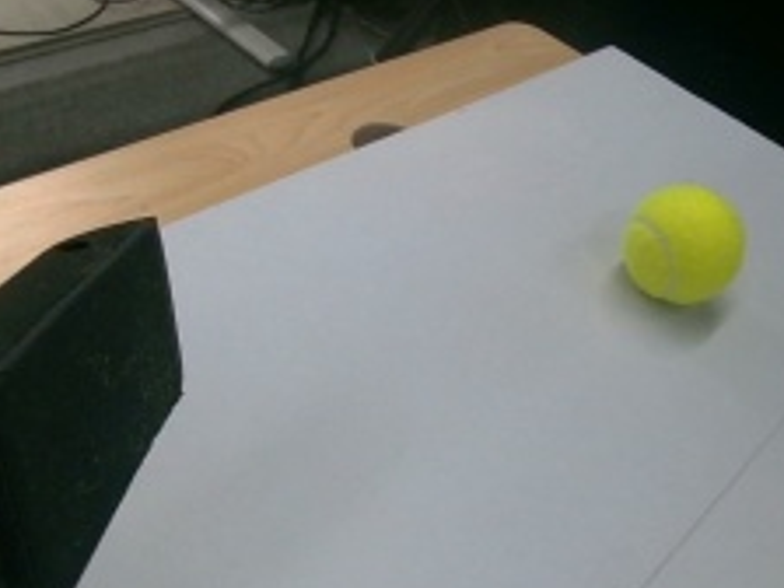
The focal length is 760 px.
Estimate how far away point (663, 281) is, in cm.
41.5
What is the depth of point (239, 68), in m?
1.802
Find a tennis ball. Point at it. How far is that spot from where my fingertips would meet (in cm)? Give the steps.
Where the fingertips would meet: pixel (491, 289), depth ≈ 10.8 cm
Tennis ball: pixel (687, 232), depth ≈ 40.2 cm
Ahead = object depth - fingertip depth = 40.2 - 10.8 = 29.4 cm
Right of the fingertips ≈ 11.7 cm
Down from the fingertips ≈ -4.3 cm
Total distance = √(ahead² + right² + down²) = √(29.4² + 11.7² + (-4.3)²) = 31.9 cm
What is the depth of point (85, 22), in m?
1.816
